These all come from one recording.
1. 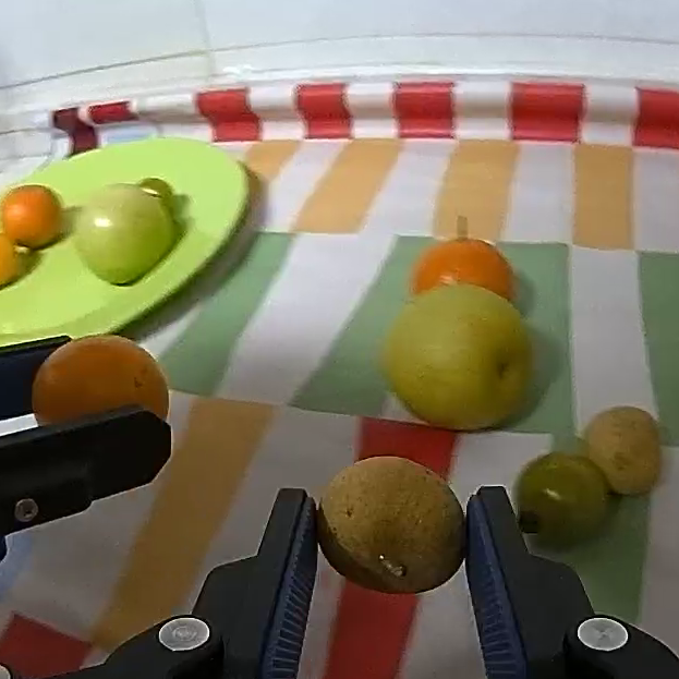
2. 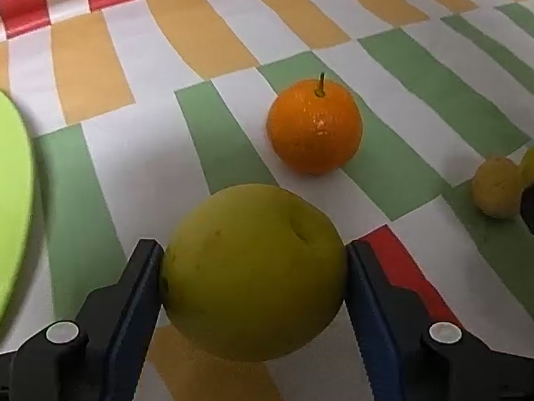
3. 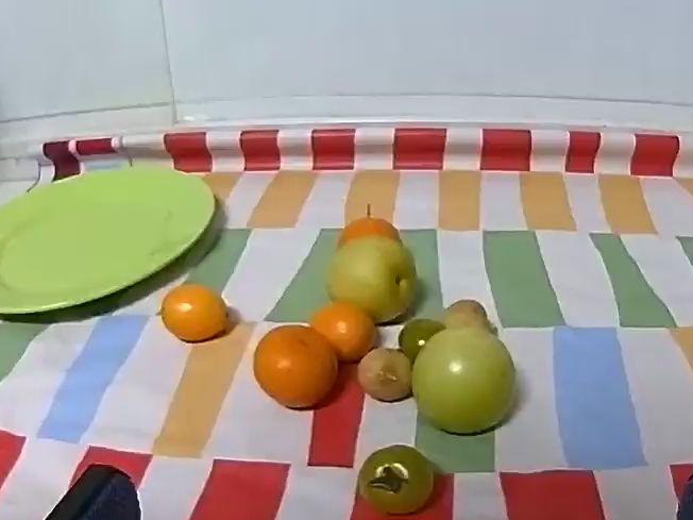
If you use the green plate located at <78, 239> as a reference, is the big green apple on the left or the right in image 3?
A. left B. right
B
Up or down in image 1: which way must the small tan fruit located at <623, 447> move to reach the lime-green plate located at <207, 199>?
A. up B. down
A
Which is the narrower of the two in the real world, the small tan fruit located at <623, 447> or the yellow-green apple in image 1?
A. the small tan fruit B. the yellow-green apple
A
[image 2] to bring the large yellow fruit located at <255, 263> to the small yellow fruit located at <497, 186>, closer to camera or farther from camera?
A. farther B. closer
A
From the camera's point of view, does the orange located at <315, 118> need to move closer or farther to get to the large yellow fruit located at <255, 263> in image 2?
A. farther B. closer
B
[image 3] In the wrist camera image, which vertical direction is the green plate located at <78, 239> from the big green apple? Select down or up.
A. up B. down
A
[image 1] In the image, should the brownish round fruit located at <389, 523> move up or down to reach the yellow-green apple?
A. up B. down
A
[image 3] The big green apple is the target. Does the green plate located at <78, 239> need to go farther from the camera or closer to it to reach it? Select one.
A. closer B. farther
A
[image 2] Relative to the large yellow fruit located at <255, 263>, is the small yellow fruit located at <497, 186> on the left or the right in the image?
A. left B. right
B
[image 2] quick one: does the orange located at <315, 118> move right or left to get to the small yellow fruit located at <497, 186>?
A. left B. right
B
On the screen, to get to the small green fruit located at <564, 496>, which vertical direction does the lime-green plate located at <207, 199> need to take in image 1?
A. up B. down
B
